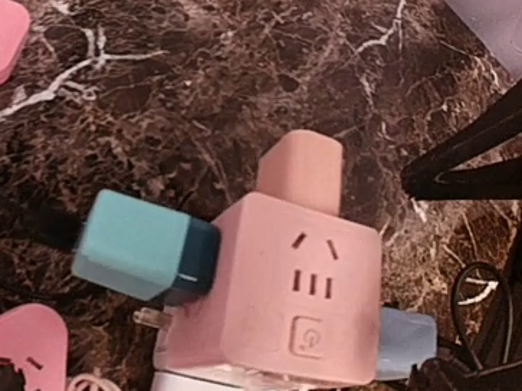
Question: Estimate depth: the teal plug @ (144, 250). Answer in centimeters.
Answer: In camera coordinates, the teal plug @ (144, 250) has a depth of 15.6 centimeters.

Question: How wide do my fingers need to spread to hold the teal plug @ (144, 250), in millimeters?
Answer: The physical width of the teal plug @ (144, 250) comes out to 45 millimeters.

